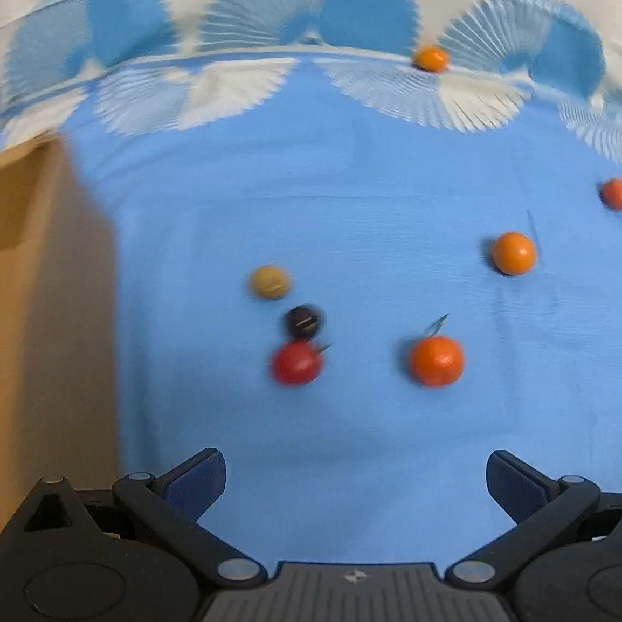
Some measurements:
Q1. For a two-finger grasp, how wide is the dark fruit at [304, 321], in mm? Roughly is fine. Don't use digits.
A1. twenty-six millimetres

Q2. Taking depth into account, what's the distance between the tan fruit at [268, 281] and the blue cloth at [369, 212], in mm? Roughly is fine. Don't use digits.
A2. one hundred eleven millimetres

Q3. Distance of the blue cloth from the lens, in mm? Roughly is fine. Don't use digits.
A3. three hundred twenty-six millimetres

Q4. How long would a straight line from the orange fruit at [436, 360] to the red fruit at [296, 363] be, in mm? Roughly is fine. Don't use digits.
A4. ninety-three millimetres

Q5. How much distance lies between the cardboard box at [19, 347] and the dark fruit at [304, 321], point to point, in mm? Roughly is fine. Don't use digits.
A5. one hundred eighty-four millimetres

